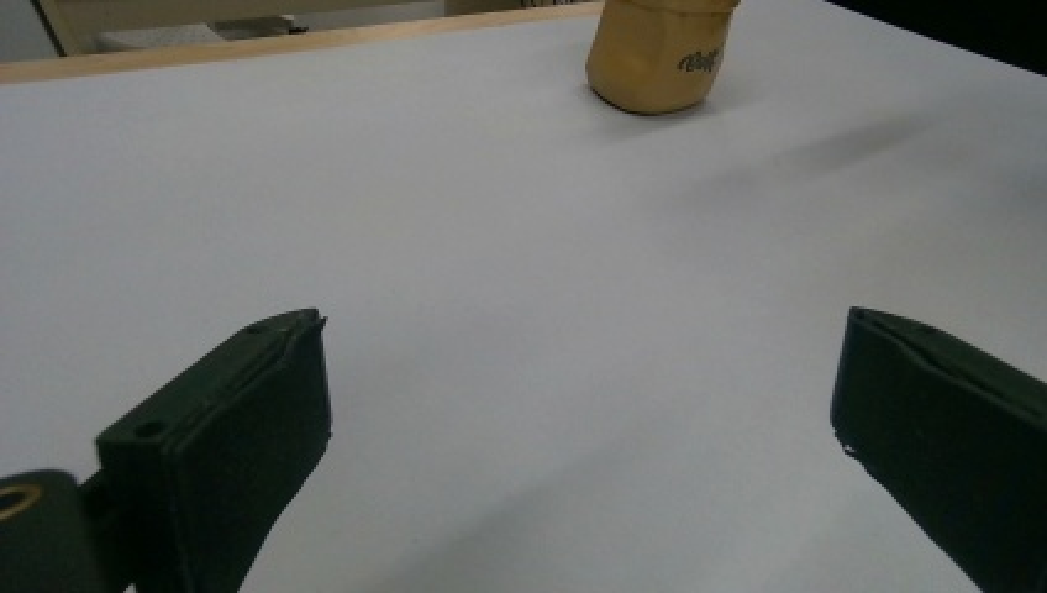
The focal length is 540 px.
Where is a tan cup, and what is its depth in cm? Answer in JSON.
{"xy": [655, 55], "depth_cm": 30.8}
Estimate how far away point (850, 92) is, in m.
0.396
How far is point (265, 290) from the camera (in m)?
0.197
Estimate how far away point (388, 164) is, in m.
0.267
